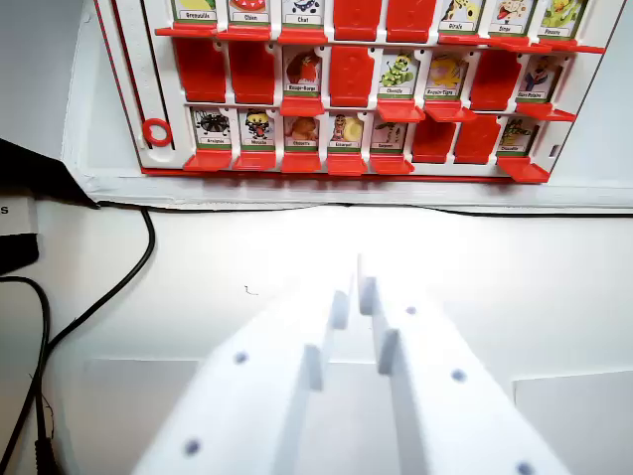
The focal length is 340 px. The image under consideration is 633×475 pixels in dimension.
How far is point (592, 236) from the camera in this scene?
0.948 feet

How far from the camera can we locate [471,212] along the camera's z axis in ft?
0.933

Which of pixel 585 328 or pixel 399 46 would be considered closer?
pixel 399 46

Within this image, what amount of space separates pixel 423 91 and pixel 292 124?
3.66 inches

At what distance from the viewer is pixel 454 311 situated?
0.272 metres

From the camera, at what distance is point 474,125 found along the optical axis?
0.241 metres

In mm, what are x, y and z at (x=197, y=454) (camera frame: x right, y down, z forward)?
(-16, 29, 48)

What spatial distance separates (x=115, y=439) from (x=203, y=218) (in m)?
0.165

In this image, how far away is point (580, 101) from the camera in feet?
0.750

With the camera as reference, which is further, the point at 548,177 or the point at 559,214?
the point at 559,214

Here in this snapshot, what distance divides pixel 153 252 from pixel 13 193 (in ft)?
0.367

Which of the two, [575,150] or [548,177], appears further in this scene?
[575,150]

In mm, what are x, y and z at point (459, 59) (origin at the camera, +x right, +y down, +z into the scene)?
(92, -115, 218)

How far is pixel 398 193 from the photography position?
0.893ft

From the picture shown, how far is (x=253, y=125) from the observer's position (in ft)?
0.812

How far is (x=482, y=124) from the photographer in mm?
241

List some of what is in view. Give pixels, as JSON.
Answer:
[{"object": "red ring", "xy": [156, 131]}, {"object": "black cable", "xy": [118, 287]}]

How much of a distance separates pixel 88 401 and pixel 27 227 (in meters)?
0.138
